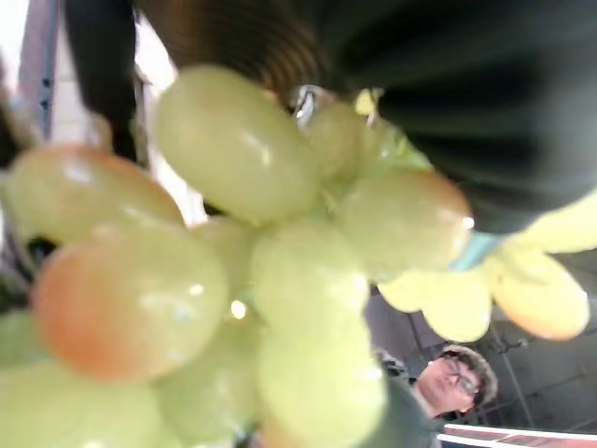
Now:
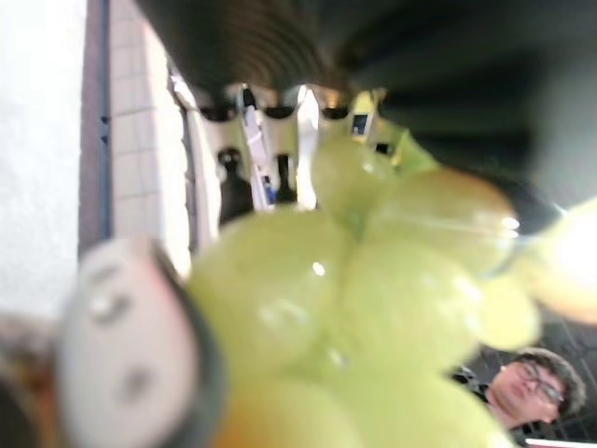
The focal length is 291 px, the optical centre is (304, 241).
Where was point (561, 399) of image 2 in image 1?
[476, 391]
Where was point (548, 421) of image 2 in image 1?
[465, 410]
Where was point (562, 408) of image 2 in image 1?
[477, 399]
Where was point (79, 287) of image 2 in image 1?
out of view
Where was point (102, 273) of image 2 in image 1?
out of view
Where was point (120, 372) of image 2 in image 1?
out of view
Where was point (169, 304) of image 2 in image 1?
out of view
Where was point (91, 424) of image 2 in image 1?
out of view
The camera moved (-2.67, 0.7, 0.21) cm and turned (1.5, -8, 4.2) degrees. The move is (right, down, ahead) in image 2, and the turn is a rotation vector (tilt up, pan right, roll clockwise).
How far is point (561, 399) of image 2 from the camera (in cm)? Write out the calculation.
Same point in image 1: (476, 391)
Lens distortion: small
Corrected for the turn = (476, 391) rotated by (-1.5, 8, -4.2) degrees = (552, 401)
Disparity in x = 552 - 561 = -9 px, too small to triangulate
Depth by eye ~ 74.4 cm
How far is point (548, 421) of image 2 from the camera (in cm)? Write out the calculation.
Same point in image 1: (465, 410)
Lens distortion: small
Corrected for the turn = (465, 410) rotated by (-1.5, 8, -4.2) degrees = (540, 423)
Disparity in x = 540 - 548 = -8 px, too small to triangulate
Depth by eye ~ 76.3 cm
